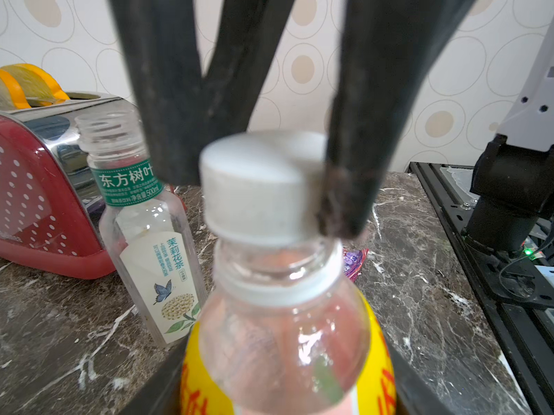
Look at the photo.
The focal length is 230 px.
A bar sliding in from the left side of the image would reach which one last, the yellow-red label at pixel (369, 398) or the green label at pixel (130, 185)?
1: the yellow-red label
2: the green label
1
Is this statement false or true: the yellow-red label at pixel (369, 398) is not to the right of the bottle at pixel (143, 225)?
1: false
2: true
1
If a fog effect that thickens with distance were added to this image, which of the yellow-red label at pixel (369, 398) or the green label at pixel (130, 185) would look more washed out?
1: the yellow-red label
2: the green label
2
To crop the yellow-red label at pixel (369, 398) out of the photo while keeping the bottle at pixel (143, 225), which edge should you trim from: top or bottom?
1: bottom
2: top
1
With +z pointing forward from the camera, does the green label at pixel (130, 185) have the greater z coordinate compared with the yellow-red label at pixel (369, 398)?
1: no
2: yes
2
